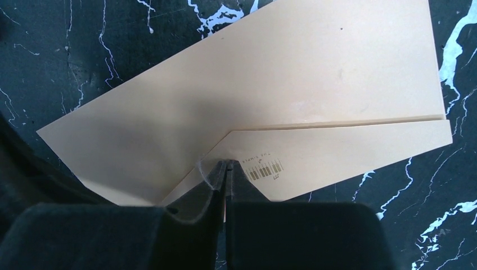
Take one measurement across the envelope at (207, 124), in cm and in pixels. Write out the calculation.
Physical span ≈ 22.1 cm
Endpoints: (72, 171), (434, 47)
Apparent span = √((434 − 72)² + (171 − 47)²) = 383 px
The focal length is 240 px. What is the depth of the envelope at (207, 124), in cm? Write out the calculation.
Distance = focal length × physical span ÷ apparent span = 240 × 22.1 ÷ 383 = 13.8 cm
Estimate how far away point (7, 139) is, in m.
0.078
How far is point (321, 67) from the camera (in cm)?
12.6
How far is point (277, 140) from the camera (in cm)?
14.3
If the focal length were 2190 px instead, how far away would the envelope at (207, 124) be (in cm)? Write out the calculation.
Distance = focal length × physical span ÷ apparent span = 2190 × 22.1 ÷ 383 = 126.4 cm
